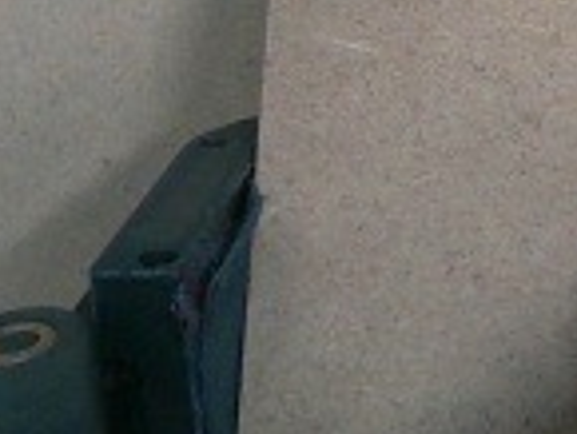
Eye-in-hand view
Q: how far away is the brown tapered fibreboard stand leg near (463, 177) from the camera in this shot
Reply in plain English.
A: In this image, the depth of the brown tapered fibreboard stand leg near (463, 177) is roughly 8.9 centimeters.
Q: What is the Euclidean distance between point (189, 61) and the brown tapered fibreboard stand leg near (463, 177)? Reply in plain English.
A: The vector from point (189, 61) to the brown tapered fibreboard stand leg near (463, 177) has a length of 4.5 centimeters.
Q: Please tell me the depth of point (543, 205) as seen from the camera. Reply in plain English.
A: From the lens, point (543, 205) is about 8.8 centimeters away.
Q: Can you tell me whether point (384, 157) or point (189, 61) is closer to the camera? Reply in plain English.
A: Between point (384, 157) and point (189, 61), the lens is nearest to point (384, 157).
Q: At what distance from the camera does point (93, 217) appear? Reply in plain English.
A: Point (93, 217) sits 11.1 centimeters from the camera.
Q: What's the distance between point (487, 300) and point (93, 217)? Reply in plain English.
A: From point (487, 300) to point (93, 217) it is 5.1 centimeters.
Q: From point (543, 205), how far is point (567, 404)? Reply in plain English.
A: Taking depth into account, point (543, 205) and point (567, 404) are 2.0 centimeters apart.
